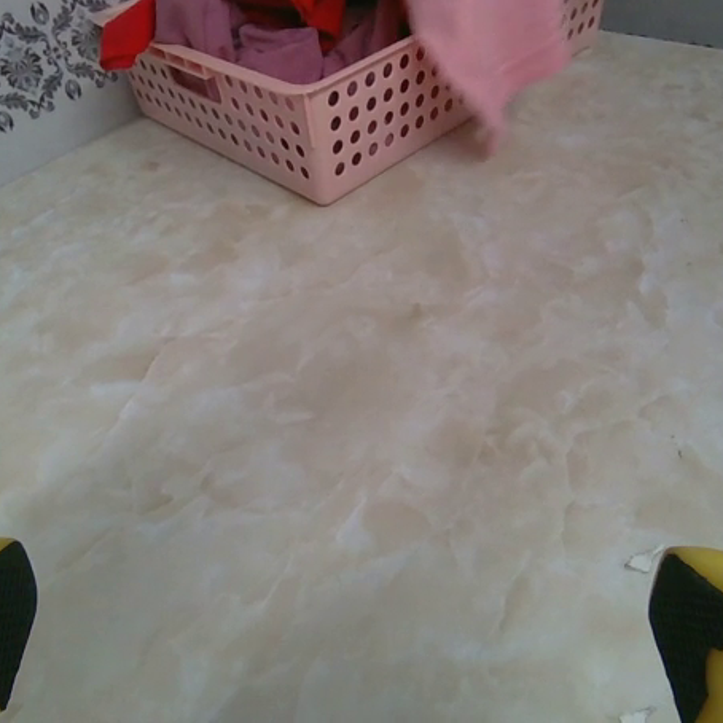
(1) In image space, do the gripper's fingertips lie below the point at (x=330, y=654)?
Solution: No.
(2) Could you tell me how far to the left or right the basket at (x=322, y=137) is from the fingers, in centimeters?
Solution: Just about 1.0 centimeters to the left.
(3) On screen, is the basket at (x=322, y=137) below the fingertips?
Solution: No.
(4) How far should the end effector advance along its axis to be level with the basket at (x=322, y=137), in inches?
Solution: Around 12.1 inches to go.
